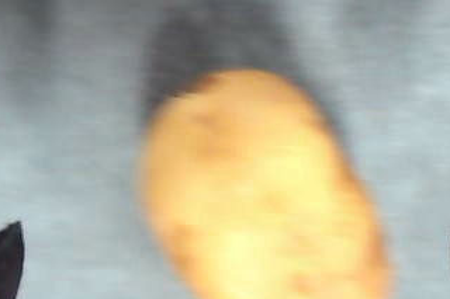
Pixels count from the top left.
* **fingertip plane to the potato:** 1.1 inches
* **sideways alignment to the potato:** right: 0.2 inches
